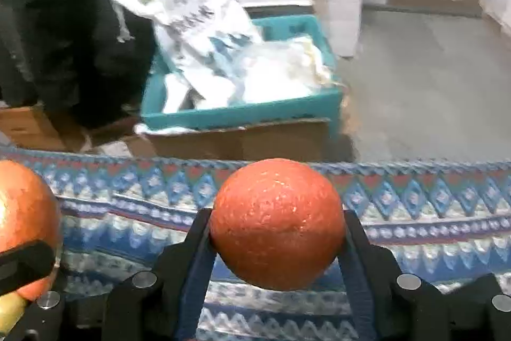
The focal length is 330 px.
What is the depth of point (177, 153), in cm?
60.5
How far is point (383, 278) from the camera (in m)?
0.08
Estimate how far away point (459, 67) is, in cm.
119.0
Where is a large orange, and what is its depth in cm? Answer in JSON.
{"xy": [276, 223], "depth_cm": 9.6}
